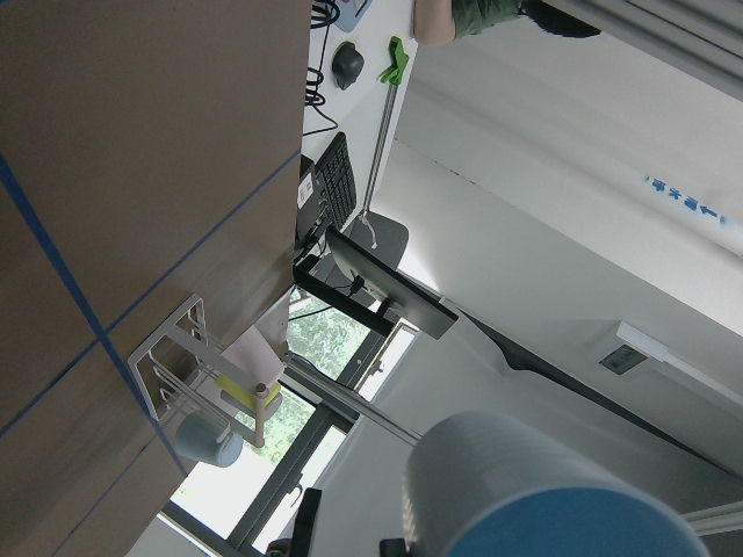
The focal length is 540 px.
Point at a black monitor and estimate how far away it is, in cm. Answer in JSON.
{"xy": [398, 295], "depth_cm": 115.9}
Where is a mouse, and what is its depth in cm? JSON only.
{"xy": [346, 66], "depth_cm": 101.9}
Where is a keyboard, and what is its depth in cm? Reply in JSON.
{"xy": [333, 173], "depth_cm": 130.6}
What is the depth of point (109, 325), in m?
0.624
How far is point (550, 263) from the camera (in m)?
2.483
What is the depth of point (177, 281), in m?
0.713
